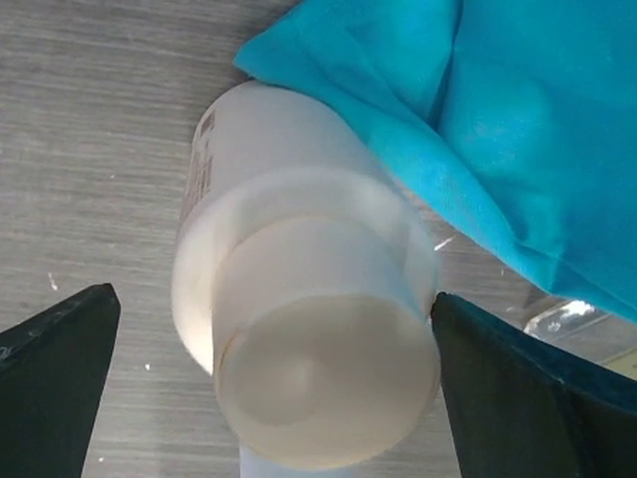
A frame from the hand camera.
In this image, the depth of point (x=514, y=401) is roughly 101 mm.
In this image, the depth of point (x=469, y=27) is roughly 206 mm.
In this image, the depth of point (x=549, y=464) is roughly 88 mm.
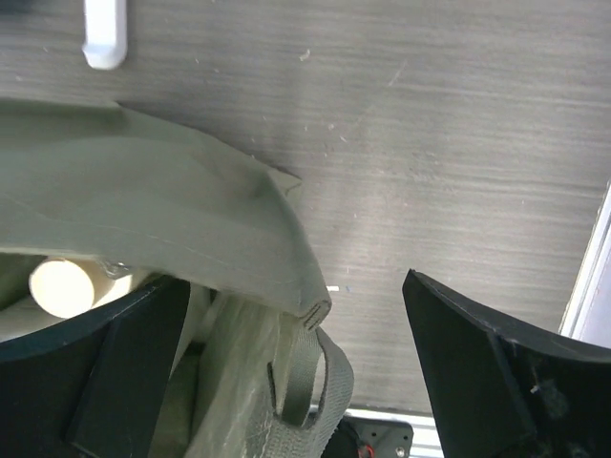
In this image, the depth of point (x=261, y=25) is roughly 358 mm.
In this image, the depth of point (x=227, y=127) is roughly 384 mm.
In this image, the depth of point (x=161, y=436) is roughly 313 mm.
